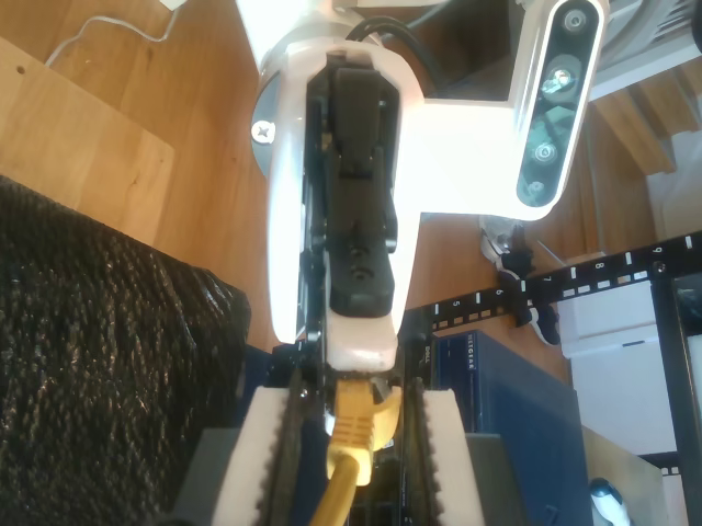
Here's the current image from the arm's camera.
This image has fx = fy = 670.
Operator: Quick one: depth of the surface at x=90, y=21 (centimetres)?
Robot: 167.7 centimetres.
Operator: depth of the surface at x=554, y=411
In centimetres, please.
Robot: Around 65.8 centimetres.
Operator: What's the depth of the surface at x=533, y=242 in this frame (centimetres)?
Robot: Around 295.2 centimetres.
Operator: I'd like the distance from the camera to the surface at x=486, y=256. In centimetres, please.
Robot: Maybe 307.1 centimetres.
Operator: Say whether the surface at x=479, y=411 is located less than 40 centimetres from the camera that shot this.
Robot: Nope.
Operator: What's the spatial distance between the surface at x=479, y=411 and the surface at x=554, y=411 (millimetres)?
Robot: Best guess: 144 millimetres.
